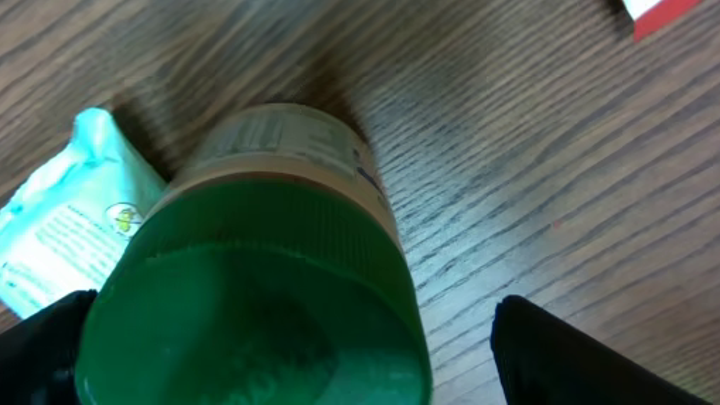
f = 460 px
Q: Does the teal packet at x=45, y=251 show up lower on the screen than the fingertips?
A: no
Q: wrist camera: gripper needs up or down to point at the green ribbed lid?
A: up
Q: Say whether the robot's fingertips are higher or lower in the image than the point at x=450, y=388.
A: higher
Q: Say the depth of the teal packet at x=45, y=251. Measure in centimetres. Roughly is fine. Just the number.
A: 14
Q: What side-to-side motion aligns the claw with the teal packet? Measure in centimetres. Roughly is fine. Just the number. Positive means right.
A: -8
